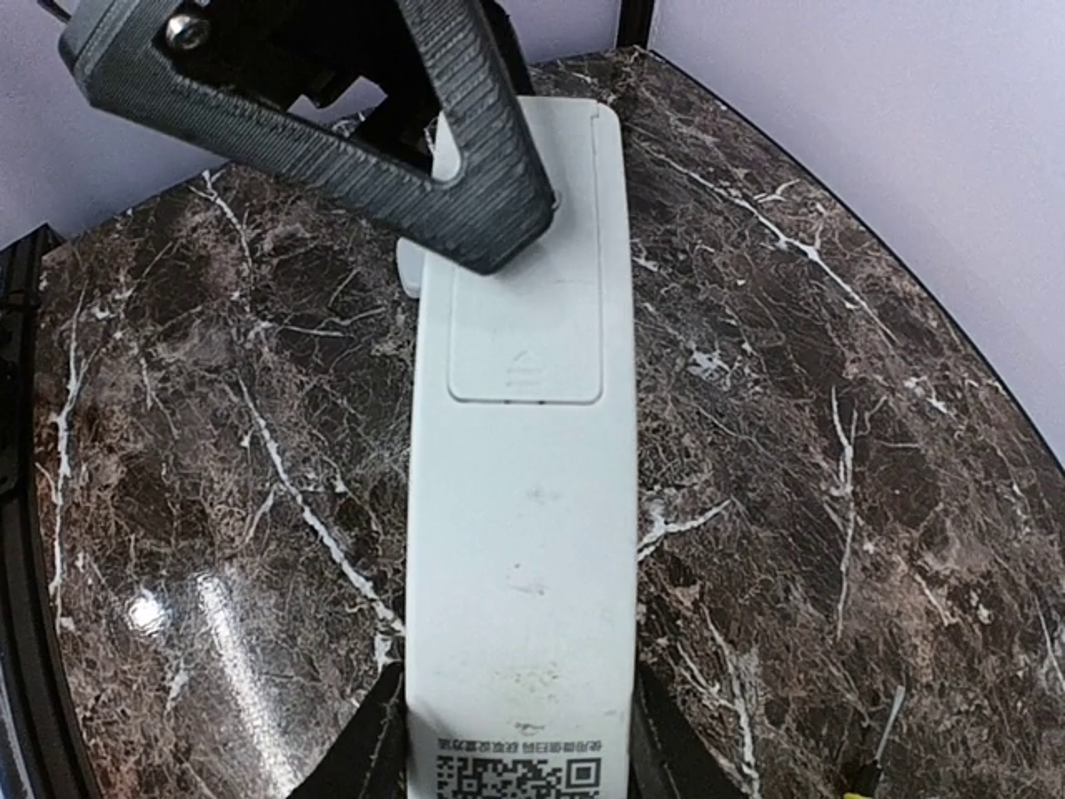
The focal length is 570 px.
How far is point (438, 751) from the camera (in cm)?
7.4
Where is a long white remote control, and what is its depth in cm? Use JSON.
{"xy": [525, 500], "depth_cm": 8.4}
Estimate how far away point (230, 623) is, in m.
0.271
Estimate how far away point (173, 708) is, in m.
0.244
